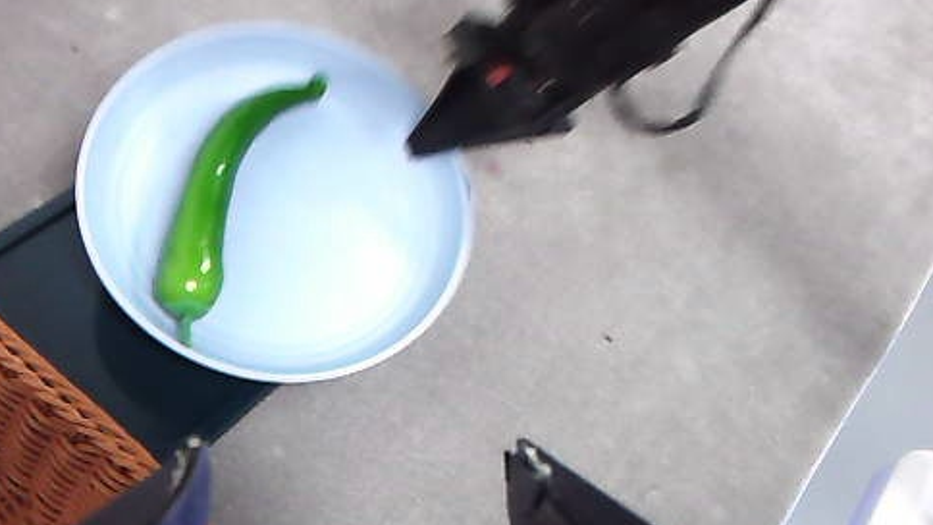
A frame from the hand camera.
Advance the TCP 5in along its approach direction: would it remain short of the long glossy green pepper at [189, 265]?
yes
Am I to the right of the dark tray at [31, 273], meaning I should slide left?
yes
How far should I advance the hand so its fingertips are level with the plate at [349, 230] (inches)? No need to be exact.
approximately 14in
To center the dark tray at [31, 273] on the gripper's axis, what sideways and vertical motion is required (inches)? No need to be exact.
7in left and 3in down
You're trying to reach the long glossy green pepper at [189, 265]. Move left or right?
left
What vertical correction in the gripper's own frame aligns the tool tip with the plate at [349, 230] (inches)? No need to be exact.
3in down
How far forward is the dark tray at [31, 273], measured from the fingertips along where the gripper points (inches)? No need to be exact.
approximately 12in
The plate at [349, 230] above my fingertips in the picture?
yes
